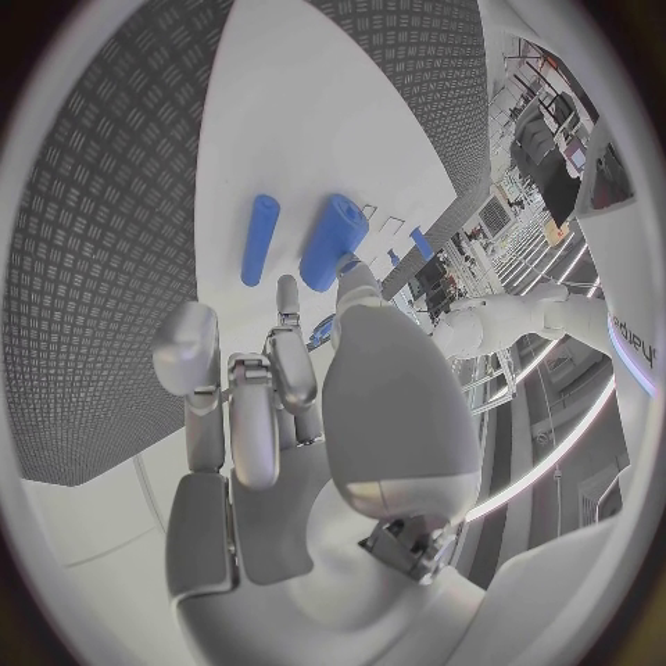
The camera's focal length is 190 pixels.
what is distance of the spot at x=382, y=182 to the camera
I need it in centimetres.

I'd estimate 13.5 centimetres.

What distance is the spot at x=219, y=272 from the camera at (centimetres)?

11.1 centimetres, roughly.

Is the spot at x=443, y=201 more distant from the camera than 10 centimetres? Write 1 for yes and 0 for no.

1

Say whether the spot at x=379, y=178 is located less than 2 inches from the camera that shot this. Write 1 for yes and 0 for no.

0

